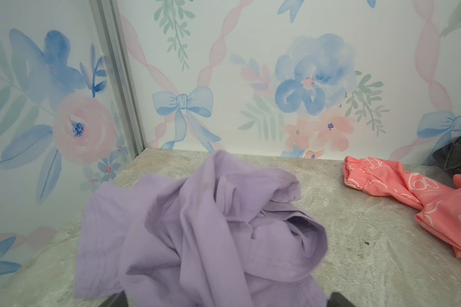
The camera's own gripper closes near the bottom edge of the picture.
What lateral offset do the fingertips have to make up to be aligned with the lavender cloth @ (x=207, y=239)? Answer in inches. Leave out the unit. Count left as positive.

0.6

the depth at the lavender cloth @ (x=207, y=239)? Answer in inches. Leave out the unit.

7.1

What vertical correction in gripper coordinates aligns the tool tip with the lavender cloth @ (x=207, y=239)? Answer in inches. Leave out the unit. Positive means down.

1.3

